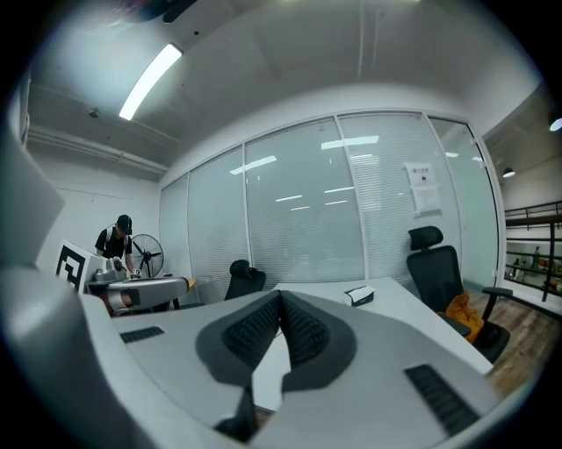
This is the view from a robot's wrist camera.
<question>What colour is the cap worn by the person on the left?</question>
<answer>Black</answer>
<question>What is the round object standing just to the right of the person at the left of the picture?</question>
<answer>A fan</answer>
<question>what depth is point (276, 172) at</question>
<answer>1.31 meters</answer>
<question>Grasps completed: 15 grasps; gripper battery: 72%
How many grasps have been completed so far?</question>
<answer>15 grasps have been completed so far.</answer>
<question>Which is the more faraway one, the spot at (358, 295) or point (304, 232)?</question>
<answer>point (304, 232)</answer>
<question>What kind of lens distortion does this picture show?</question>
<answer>Wide fisheye distortion with dark corners</answer>
